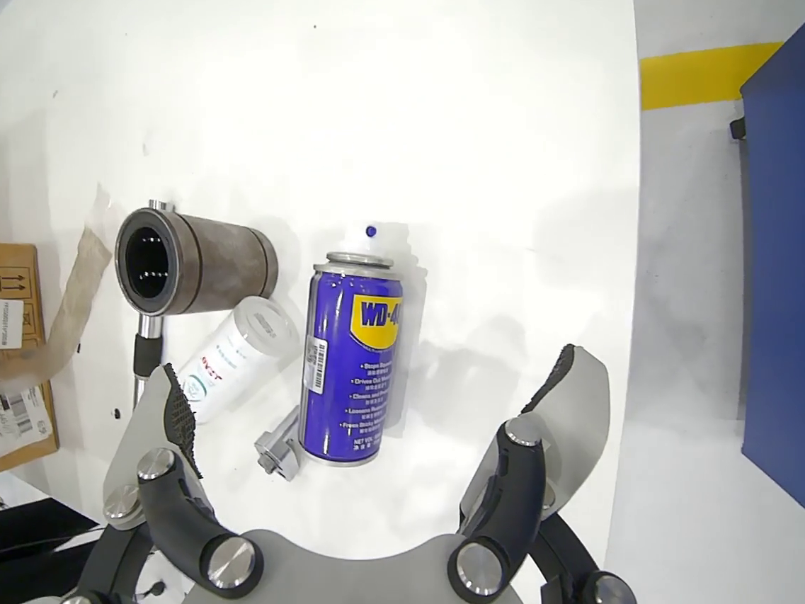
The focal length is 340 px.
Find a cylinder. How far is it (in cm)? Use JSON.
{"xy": [197, 264], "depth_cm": 15.8}
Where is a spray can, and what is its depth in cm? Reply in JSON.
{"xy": [351, 354], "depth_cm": 15.2}
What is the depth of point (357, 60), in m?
0.17
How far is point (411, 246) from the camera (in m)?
0.17
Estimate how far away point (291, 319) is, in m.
0.21
